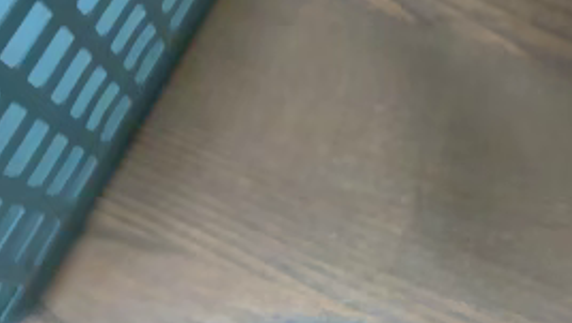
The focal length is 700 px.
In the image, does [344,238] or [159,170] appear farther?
[159,170]

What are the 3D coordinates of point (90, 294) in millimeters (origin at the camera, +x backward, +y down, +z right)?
(-417, 74, -107)

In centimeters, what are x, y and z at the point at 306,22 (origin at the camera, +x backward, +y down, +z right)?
(-44.2, -8.8, 1.4)

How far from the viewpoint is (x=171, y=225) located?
0.421m

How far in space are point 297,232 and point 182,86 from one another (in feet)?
0.382

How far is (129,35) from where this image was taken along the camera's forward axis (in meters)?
0.353

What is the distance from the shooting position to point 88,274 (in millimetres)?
420

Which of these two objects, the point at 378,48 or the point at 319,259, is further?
the point at 378,48

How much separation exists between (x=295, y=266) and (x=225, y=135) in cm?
9.0

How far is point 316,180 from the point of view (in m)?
0.414

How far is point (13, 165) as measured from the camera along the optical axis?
31.4cm

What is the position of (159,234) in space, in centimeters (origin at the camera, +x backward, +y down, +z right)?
(-42.0, 4.2, -7.1)

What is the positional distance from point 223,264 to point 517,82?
206 mm

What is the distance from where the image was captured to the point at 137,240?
421mm

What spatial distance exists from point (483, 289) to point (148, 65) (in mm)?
223

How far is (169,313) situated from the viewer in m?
0.407

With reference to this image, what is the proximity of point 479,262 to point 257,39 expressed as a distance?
0.193 meters

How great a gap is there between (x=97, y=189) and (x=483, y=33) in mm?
247

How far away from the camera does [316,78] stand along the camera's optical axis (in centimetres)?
43.1

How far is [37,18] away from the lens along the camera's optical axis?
0.278 metres
